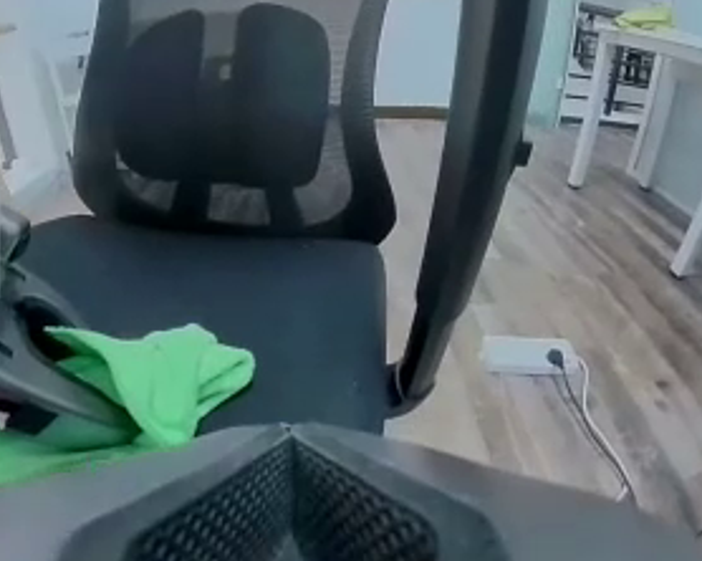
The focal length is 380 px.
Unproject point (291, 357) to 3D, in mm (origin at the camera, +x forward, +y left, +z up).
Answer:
(256, 40, -53)

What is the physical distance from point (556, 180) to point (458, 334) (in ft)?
4.61

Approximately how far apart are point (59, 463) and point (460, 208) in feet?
0.79

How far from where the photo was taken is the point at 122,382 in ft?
0.54

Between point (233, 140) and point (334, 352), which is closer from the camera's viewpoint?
point (334, 352)

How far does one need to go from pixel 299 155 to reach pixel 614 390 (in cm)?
85.6

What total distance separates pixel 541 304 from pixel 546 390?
0.33m

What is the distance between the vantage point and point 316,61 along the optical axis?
40.8 centimetres

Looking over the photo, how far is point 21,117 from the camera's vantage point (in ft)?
5.01

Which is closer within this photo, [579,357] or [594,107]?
[579,357]

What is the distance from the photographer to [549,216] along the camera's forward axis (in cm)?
151.9

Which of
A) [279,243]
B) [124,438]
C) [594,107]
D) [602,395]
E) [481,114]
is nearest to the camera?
[481,114]

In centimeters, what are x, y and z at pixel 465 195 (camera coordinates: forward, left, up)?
(17.4, -5.5, 3.9)

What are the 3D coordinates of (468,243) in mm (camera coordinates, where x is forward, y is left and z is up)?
(191, -60, 18)

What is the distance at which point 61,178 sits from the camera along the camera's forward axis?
1787mm

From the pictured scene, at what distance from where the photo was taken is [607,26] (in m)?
1.35

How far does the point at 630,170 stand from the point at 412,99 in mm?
1602

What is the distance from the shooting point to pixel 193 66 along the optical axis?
0.43 meters

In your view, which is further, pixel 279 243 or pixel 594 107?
pixel 594 107

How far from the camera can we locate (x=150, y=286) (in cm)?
32.3

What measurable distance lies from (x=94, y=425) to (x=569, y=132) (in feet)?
11.19

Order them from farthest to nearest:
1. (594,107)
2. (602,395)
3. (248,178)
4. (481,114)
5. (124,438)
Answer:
(594,107) > (602,395) > (248,178) > (124,438) > (481,114)

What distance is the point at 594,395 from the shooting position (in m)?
0.78
